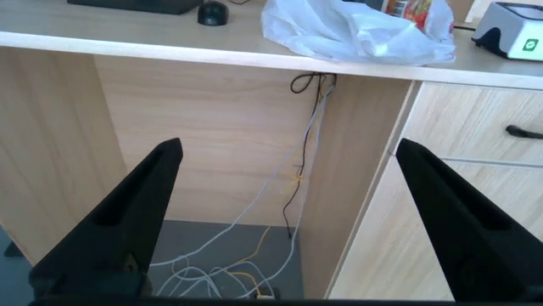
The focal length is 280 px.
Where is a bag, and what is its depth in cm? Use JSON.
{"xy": [333, 30], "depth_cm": 33.8}
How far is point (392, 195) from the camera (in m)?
0.54
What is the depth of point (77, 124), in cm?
77.9
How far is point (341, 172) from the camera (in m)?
0.71
